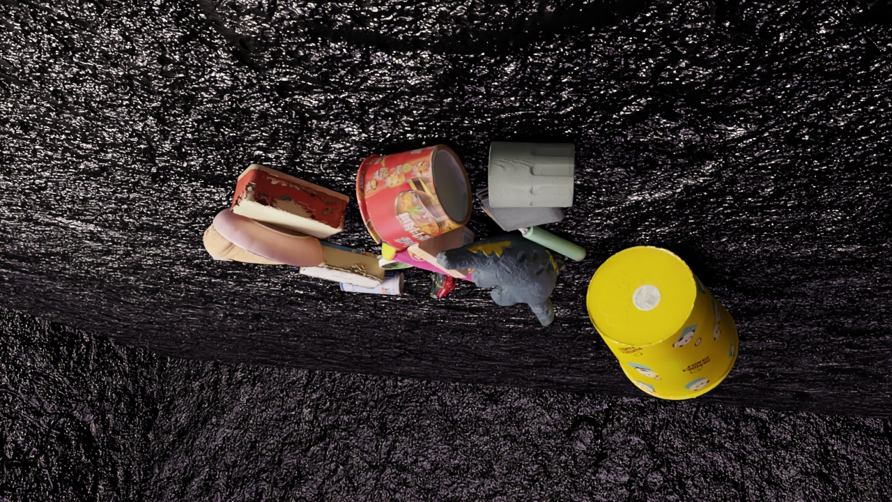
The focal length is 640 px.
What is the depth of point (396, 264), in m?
1.279
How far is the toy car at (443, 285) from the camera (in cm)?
135.8
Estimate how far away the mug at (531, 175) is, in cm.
82.0
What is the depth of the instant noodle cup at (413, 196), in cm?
84.9
